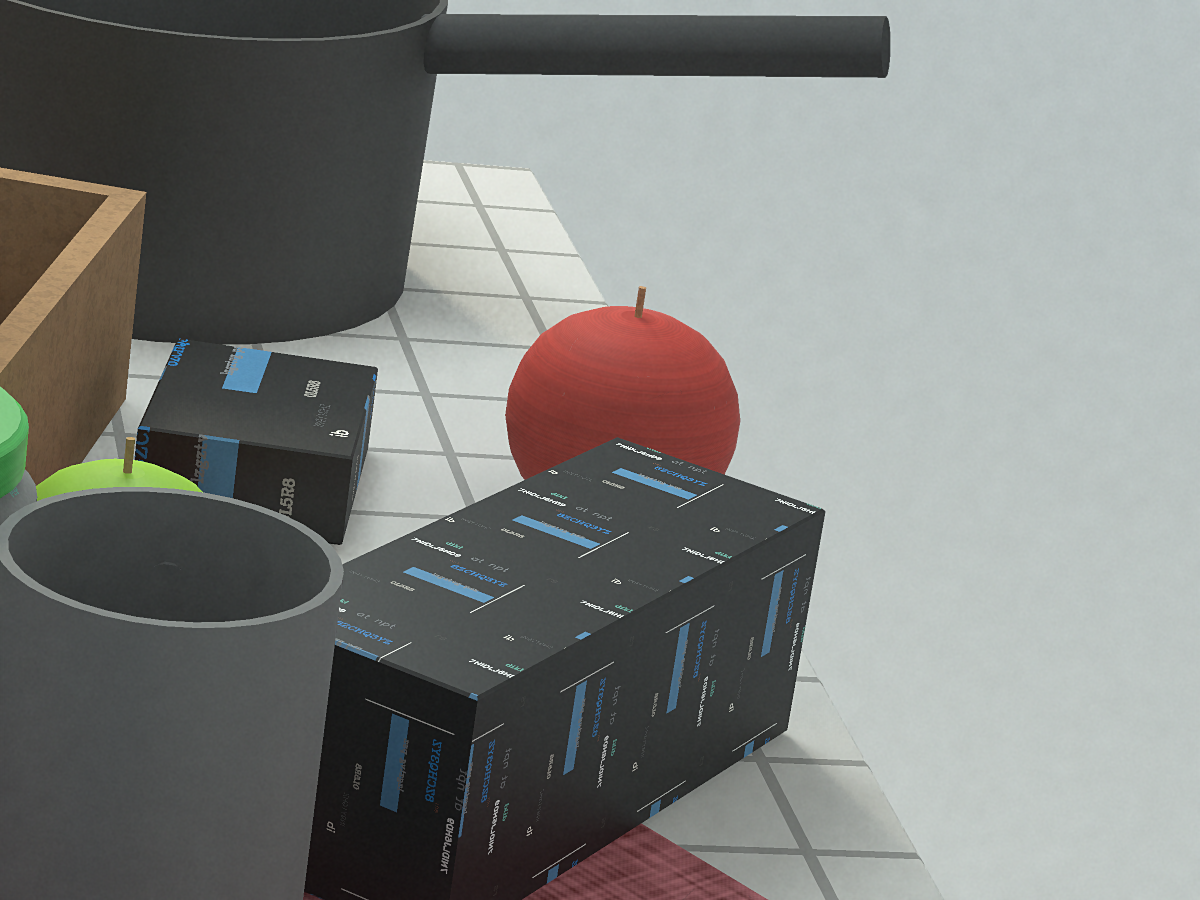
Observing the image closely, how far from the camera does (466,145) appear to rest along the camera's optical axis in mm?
3821

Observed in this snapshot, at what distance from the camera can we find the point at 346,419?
118.4cm

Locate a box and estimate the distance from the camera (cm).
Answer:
[263, 429], 116.5 cm

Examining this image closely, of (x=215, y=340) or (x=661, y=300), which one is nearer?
(x=215, y=340)

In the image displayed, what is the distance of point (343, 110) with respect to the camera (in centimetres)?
131.0

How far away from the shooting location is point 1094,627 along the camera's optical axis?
2838 mm

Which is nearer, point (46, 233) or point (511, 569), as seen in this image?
point (511, 569)

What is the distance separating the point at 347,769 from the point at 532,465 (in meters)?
0.27

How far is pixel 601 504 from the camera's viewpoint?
40.67 inches

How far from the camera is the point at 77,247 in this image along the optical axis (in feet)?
3.83

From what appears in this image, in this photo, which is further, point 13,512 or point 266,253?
point 266,253

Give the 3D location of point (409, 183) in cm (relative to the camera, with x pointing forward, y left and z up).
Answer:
(136.7, 7.1, 10.0)

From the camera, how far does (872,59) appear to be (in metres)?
1.30

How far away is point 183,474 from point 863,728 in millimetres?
1492

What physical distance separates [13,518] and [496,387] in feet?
1.56

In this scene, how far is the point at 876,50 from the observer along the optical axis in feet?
4.28

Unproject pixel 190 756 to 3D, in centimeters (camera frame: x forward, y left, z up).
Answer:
(82.6, 9.2, -6.9)

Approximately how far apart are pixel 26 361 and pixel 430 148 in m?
2.72
